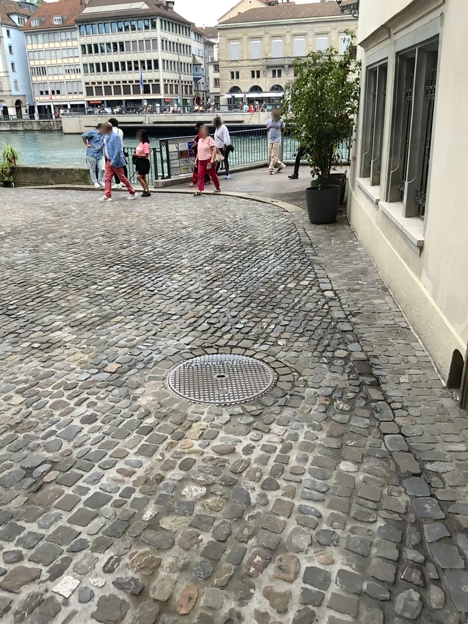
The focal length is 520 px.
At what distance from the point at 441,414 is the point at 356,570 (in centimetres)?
125

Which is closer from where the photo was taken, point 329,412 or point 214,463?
point 214,463

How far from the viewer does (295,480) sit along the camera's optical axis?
2.37 m

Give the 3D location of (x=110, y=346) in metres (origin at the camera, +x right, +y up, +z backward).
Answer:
(-0.91, -0.30, -3.82)

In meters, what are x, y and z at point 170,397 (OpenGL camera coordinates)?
(-0.38, -0.55, -3.12)

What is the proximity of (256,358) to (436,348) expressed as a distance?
121cm

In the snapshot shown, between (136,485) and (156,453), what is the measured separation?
0.82 feet

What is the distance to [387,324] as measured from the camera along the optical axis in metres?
4.10

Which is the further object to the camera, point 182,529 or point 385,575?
point 182,529

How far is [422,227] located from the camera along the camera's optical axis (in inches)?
173

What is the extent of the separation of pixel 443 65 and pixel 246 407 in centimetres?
248

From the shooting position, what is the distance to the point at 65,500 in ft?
7.37

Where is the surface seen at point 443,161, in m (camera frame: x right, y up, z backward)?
(1.39, 0.95, -3.42)

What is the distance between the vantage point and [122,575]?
1863mm

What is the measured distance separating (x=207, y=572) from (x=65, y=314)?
119 inches

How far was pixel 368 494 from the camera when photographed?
2283 mm

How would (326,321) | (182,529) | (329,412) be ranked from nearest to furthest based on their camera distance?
(182,529) → (329,412) → (326,321)

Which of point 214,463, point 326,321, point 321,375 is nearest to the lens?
point 214,463

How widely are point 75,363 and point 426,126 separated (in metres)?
3.66

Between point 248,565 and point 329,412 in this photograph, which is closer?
point 248,565

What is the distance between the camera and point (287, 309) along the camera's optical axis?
446 centimetres

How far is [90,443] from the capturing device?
265 cm

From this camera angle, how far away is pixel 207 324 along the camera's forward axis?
4195 mm
